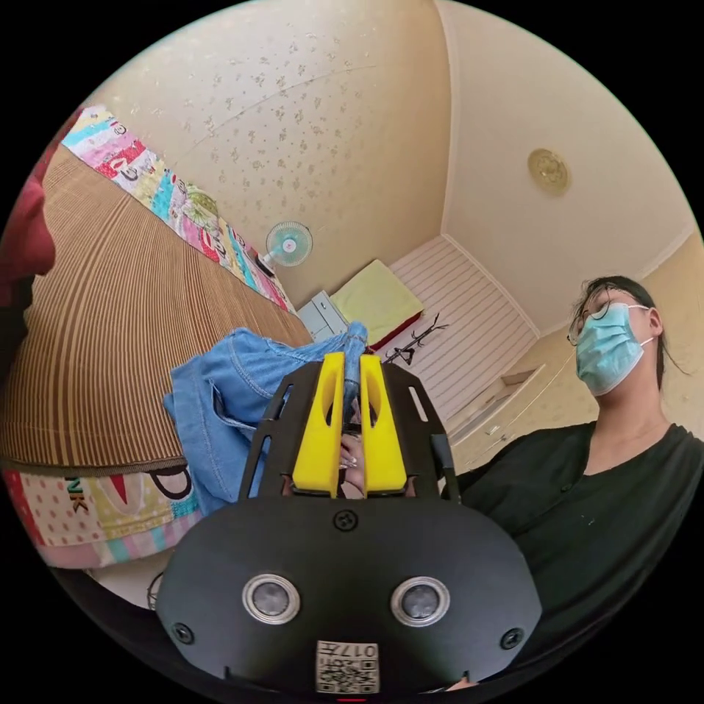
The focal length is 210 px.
* **the spot at pixel (343, 249) depth:** 2.5 metres
* **camera-to-spot at pixel (482, 372) distance:** 2.7 metres
* **greater camera distance (the spot at pixel (282, 215), the spot at pixel (326, 324)):** the spot at pixel (326, 324)
* **depth to the spot at pixel (450, 287):** 3.1 metres
* **the spot at pixel (301, 196) depth estimate:** 1.6 metres
* **the spot at pixel (521, 326) depth (from camera):** 2.8 metres
* **Euclidean distance the spot at pixel (282, 215) to the spot at pixel (326, 324):** 1.4 metres
